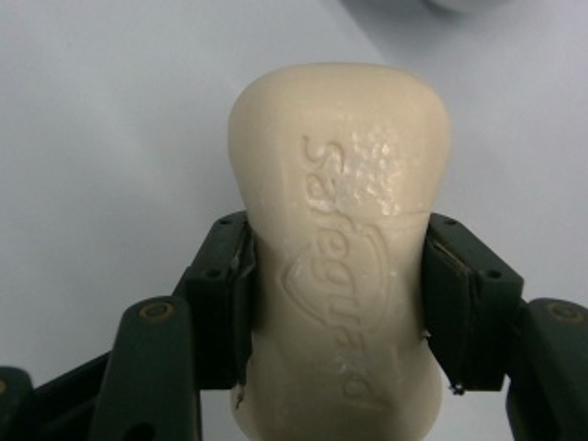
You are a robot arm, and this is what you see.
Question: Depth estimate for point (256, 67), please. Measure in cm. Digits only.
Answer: 18.3

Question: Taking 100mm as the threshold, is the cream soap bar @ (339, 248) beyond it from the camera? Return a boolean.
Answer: False

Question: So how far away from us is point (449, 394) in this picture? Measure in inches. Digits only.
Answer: 7.4

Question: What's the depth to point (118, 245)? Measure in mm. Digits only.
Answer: 176

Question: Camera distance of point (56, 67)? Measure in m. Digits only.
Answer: 0.175

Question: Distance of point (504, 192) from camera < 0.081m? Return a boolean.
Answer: False

